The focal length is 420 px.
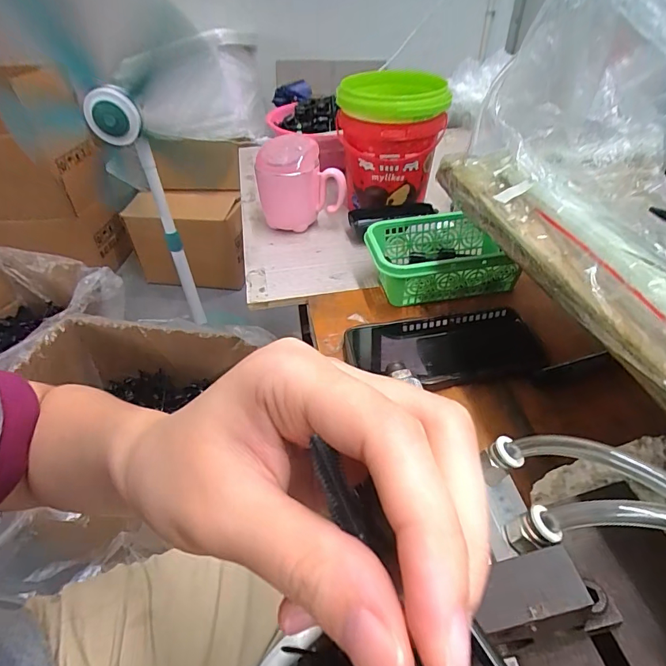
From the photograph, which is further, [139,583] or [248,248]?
[248,248]

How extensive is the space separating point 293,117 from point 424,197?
0.275m

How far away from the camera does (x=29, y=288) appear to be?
112.6 cm

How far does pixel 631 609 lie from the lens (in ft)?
0.604

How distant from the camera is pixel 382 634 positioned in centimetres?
7.3

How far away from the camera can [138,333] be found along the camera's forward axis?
0.832 metres

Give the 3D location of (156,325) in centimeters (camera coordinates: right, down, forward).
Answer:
(-36.0, -1.5, 85.3)

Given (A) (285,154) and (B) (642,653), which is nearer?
(B) (642,653)

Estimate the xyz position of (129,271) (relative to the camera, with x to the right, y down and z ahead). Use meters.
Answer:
(-0.827, -0.251, 1.694)

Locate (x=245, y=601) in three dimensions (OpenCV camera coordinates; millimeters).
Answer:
(-75, 230, 358)

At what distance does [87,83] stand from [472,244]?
2.683 feet

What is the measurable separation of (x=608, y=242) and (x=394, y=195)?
0.337 m

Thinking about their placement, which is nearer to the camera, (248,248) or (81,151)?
(248,248)

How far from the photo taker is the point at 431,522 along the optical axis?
7.8cm

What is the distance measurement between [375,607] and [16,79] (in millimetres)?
2291

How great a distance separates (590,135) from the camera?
30.0 cm

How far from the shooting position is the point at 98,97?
0.806m

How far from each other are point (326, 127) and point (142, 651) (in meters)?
0.655

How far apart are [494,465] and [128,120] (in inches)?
37.44

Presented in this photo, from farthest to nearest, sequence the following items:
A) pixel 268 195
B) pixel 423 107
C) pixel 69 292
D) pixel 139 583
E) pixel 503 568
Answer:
pixel 69 292
pixel 268 195
pixel 423 107
pixel 139 583
pixel 503 568

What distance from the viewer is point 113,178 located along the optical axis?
1922 millimetres

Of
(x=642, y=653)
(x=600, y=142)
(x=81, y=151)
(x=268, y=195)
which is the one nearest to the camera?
(x=642, y=653)

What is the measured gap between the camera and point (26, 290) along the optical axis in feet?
3.733
